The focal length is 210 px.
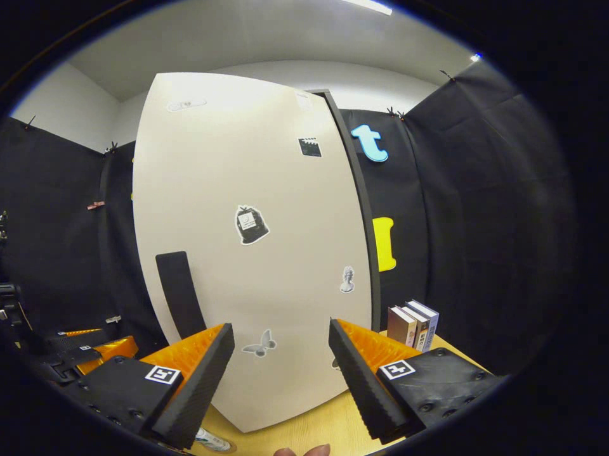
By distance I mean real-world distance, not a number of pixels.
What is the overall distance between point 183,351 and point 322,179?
314 mm

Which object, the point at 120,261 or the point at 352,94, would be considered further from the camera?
the point at 352,94

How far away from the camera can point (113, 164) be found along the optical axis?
1.978ft

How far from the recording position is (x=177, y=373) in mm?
56

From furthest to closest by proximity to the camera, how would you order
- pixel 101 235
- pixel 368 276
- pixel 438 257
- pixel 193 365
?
pixel 438 257, pixel 101 235, pixel 368 276, pixel 193 365

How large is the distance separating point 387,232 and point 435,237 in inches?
11.07

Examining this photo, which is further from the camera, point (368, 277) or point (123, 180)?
point (123, 180)

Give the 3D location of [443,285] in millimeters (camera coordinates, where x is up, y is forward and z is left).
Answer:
(-316, 820, -724)

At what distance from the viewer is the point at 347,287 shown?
33.4cm

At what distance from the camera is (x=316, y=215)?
31.3 cm

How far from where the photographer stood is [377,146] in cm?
93.6

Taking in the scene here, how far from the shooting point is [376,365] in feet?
0.254

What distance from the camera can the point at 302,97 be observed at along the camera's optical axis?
0.330 m

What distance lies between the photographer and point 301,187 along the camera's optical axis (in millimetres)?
303

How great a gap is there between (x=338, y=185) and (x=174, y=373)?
34.6cm

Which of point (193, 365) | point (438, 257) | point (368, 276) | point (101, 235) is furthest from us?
point (438, 257)

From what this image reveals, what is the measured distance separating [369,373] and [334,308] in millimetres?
262

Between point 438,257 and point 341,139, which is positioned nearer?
point 341,139

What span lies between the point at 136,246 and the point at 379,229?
3.618ft

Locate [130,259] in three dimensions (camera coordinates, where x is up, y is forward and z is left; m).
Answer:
(-0.150, 0.619, 0.729)

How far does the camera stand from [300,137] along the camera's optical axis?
313 millimetres

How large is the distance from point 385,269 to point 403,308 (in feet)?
1.215

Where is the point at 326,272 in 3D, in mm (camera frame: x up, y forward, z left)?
(-79, 315, -36)
